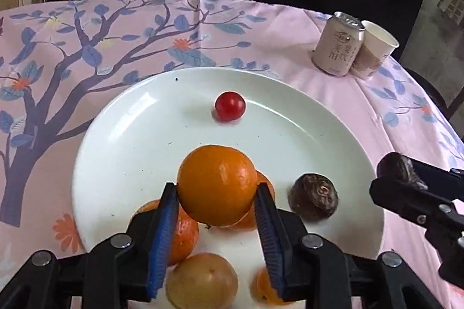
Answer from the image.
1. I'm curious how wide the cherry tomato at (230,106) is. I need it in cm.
3.1 centimetres
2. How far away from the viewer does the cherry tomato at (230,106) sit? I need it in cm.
26.0 centimetres
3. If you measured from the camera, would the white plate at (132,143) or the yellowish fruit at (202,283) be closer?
the yellowish fruit
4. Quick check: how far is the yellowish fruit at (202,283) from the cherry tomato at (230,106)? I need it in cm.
17.0 centimetres
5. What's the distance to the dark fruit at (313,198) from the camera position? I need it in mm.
201 millimetres
